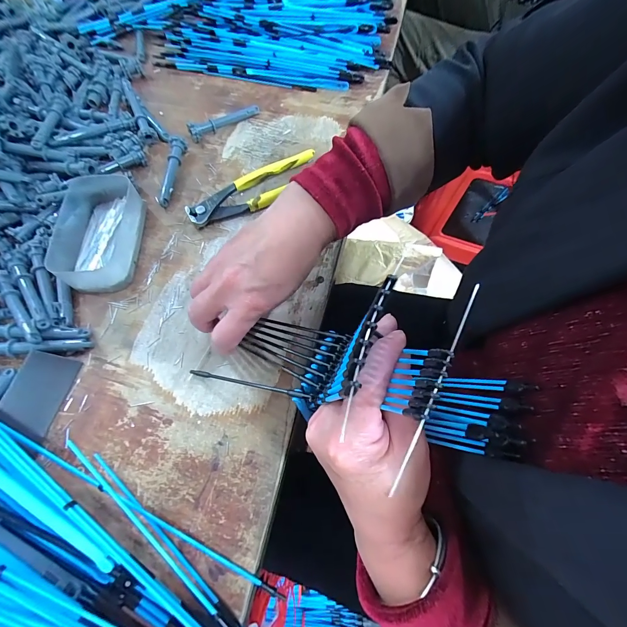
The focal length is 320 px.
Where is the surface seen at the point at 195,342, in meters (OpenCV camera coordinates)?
(-0.107, 0.027, 0.294)

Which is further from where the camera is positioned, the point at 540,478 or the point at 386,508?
the point at 386,508

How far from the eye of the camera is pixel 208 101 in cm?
45.6

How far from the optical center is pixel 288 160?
37.6 cm

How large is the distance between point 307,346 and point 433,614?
0.562 ft

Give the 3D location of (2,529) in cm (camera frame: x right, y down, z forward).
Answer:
(-18.6, 12.9, 19.3)

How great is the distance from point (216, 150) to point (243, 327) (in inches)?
11.03

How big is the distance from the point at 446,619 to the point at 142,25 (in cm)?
80.8

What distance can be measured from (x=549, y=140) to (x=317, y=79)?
14.88 inches

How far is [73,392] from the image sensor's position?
0.276 metres

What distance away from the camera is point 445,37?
0.764 m

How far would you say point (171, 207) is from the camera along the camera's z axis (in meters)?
0.364

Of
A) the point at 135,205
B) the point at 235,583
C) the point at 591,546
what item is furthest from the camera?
the point at 135,205

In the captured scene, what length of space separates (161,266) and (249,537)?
10.01 inches

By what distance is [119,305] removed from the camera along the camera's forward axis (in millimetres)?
311

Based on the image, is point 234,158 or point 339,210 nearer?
point 339,210

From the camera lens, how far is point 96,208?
0.362m

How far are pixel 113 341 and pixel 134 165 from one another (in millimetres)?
226

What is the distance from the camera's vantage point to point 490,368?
0.674 feet

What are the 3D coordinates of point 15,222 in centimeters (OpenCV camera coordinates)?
(-32.4, -9.9, 35.1)

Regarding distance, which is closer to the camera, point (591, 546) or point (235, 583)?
point (591, 546)

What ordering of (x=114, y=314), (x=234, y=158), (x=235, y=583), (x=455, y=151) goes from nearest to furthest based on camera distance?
(x=235, y=583) < (x=455, y=151) < (x=114, y=314) < (x=234, y=158)

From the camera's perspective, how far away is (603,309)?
151 millimetres
